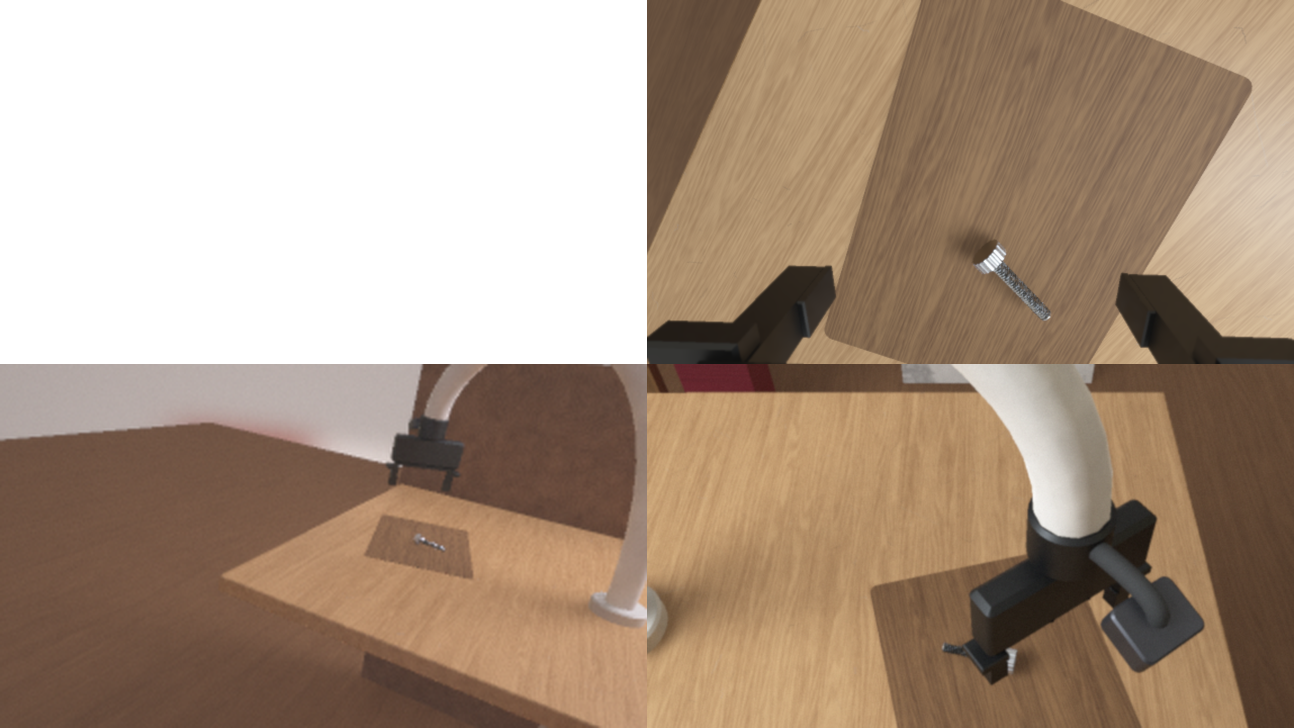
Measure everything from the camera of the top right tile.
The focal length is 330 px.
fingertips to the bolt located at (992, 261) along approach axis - 0.090 m
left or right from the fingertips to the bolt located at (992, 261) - right
